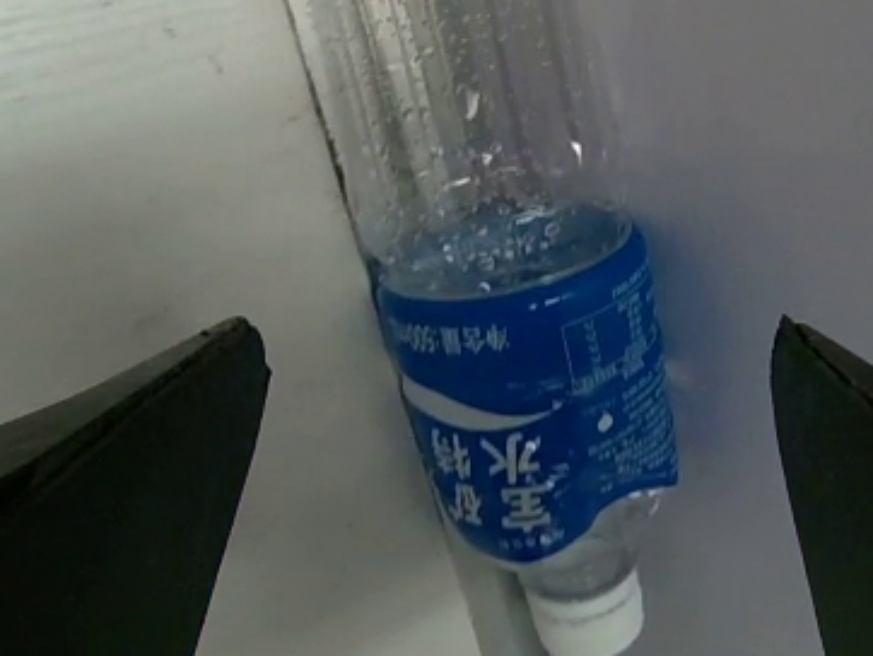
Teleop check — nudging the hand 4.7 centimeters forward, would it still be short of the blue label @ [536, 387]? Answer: Nope.
